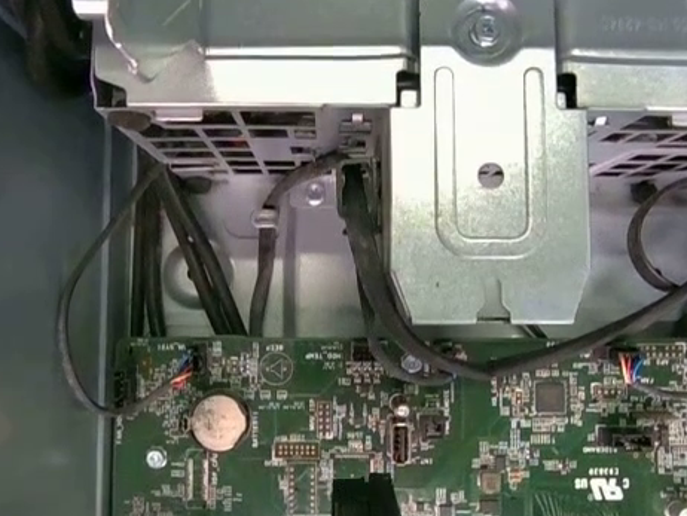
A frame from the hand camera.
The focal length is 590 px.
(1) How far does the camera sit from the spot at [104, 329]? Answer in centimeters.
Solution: 21.1
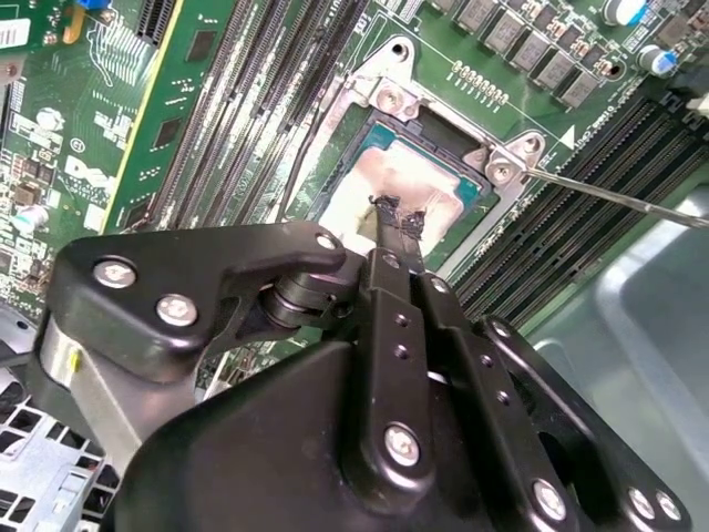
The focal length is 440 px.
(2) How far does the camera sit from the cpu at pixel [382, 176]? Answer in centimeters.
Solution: 15.4
